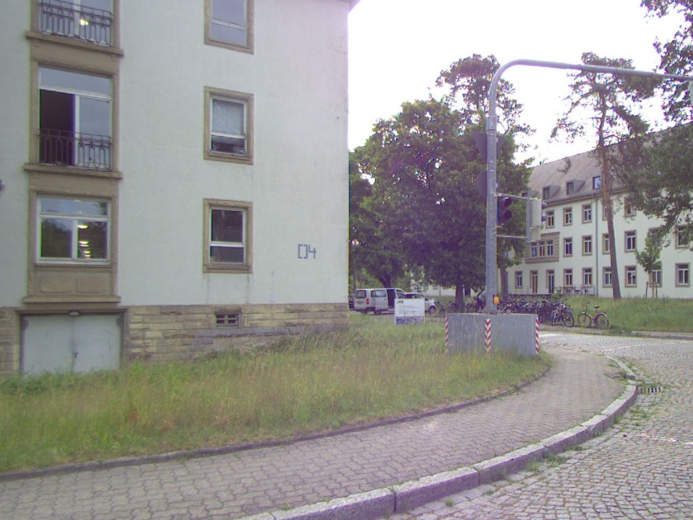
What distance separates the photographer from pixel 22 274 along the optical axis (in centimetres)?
1654

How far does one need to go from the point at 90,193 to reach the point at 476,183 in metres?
11.6

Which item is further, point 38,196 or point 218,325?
point 38,196

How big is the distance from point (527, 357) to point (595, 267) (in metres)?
53.4

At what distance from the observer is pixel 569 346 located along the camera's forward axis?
14.1 metres

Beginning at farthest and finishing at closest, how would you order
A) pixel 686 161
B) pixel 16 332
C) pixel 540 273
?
pixel 540 273, pixel 686 161, pixel 16 332

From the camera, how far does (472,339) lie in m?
9.34

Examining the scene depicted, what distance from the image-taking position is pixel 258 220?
19.1 m

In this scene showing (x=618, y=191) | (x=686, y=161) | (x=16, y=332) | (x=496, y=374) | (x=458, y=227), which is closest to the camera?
(x=496, y=374)

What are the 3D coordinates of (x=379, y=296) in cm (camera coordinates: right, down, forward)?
(254, 257, 4098)

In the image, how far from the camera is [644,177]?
952 inches

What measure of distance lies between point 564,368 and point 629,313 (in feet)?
50.1

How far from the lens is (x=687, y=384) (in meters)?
8.67

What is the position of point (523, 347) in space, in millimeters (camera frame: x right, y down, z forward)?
(3648, 1730, 11026)

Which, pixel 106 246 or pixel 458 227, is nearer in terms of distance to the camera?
pixel 106 246

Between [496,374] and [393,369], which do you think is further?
[496,374]

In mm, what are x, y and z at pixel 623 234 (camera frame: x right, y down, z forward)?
(28960, -2609, 54909)

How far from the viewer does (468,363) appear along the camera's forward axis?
8.76 m

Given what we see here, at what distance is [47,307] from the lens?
1692 centimetres

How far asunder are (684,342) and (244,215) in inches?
547

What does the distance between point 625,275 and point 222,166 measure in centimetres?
4949

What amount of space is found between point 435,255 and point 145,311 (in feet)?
75.3

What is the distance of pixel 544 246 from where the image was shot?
6588cm
